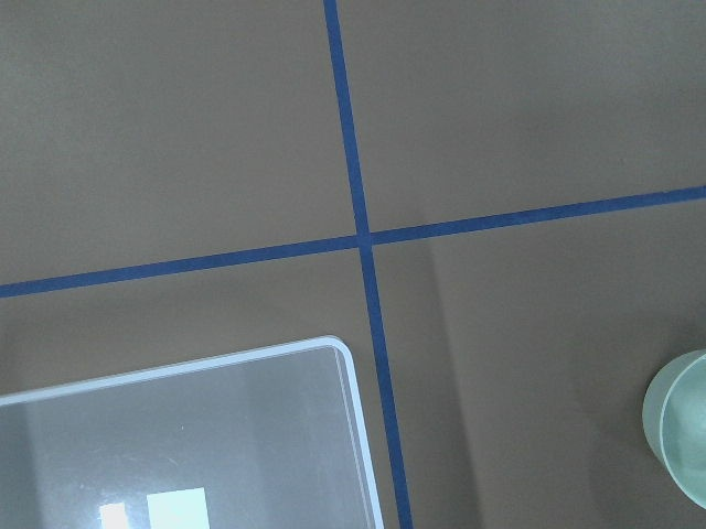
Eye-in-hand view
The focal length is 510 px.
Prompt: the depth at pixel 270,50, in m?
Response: Its depth is about 0.398m.

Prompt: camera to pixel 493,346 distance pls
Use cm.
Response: Close to 39.1cm.

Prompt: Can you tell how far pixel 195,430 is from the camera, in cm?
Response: It's 39.3cm away.

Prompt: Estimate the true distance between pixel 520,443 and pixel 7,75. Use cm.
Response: Just about 49.1cm.

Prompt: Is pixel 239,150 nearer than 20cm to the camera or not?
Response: No

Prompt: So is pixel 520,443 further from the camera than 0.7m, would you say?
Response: No

